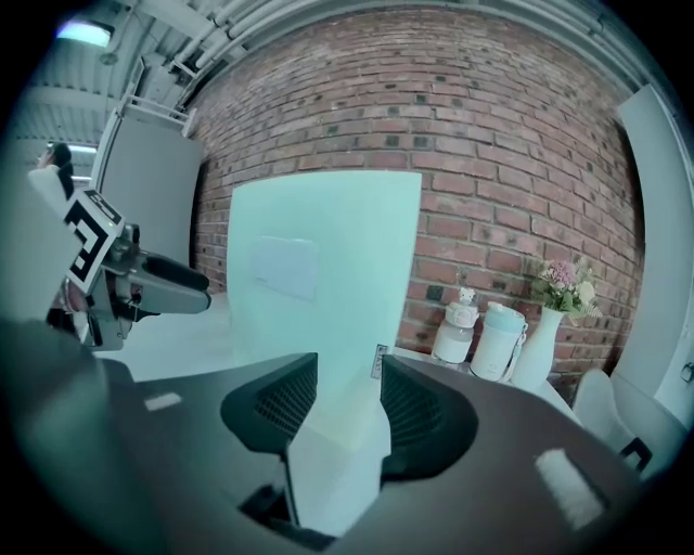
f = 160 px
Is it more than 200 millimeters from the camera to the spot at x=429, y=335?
Yes
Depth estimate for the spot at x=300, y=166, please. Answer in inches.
Close to 19.0 inches.
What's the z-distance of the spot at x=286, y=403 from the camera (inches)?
That's 2.8 inches.
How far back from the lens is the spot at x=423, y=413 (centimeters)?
About 6.3 centimeters from the camera.
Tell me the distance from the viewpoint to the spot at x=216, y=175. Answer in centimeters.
Roughly 65.2 centimeters.
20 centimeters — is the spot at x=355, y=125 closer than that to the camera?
No
